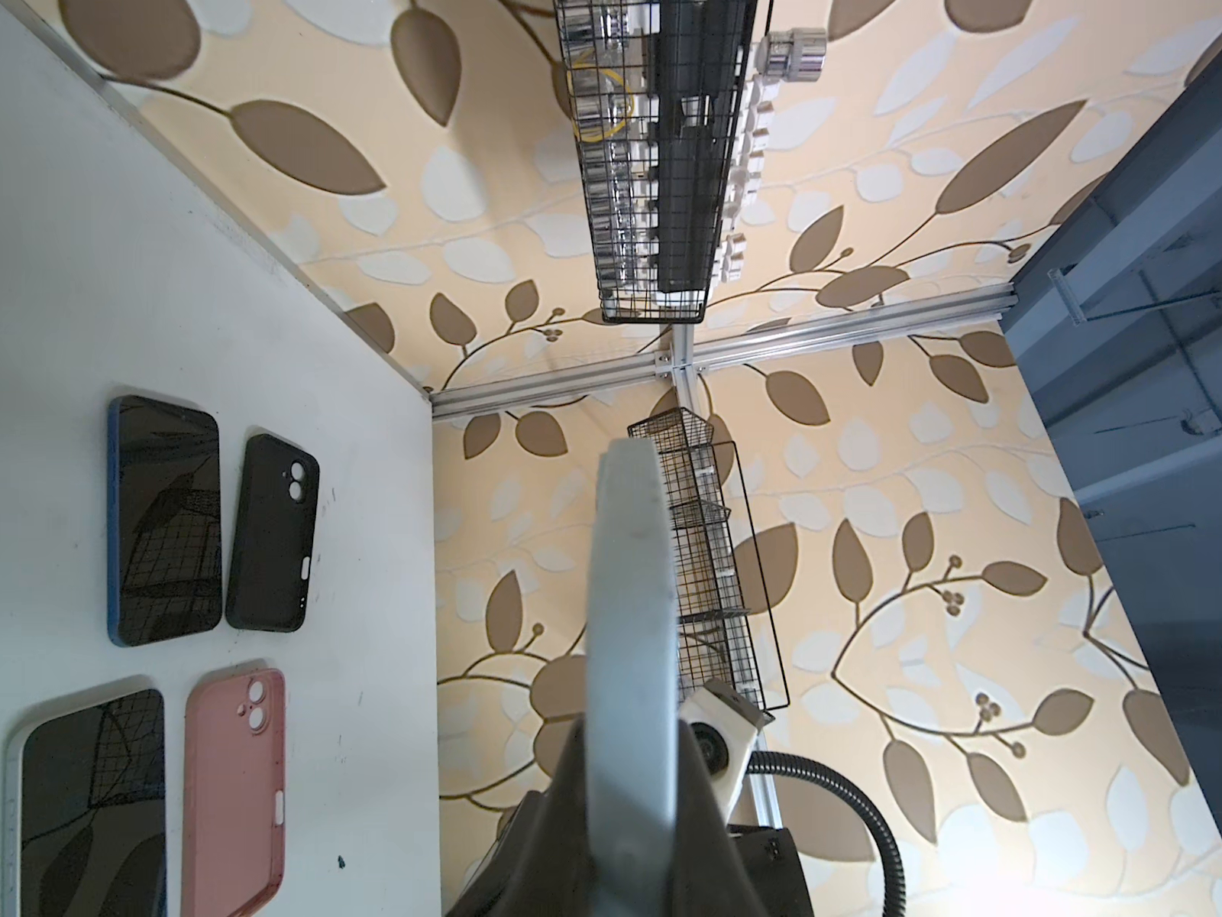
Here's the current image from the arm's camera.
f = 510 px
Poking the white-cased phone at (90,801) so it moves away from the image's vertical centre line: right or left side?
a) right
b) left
a
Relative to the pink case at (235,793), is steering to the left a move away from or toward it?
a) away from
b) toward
b
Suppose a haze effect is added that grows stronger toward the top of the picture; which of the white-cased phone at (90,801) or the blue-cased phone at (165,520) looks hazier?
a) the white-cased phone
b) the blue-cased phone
b
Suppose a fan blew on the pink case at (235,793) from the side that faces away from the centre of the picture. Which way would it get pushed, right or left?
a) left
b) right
b
